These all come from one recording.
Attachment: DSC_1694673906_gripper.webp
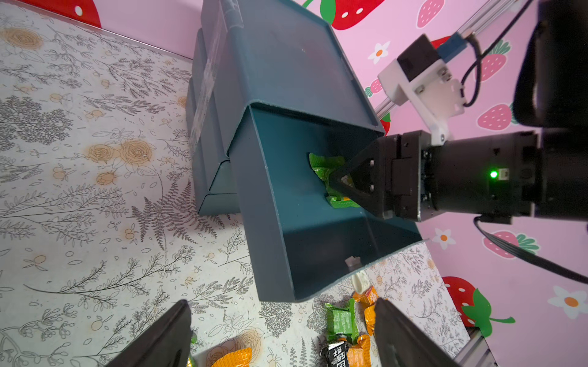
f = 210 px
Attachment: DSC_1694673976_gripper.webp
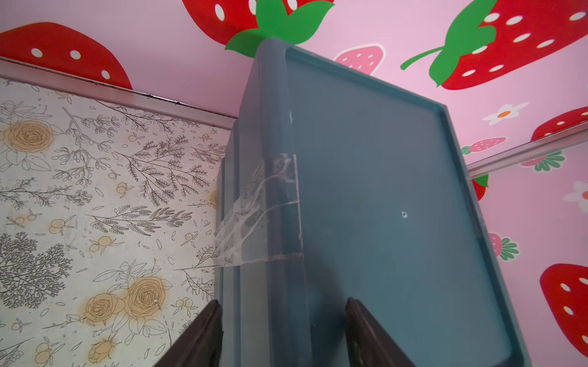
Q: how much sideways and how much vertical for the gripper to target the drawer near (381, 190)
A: Shift it 6.3cm right and 2.6cm up.
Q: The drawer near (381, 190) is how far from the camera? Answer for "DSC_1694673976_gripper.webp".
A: Estimated at 13.7cm.
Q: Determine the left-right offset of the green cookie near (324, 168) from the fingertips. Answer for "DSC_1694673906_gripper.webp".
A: Close to 4.8cm right.
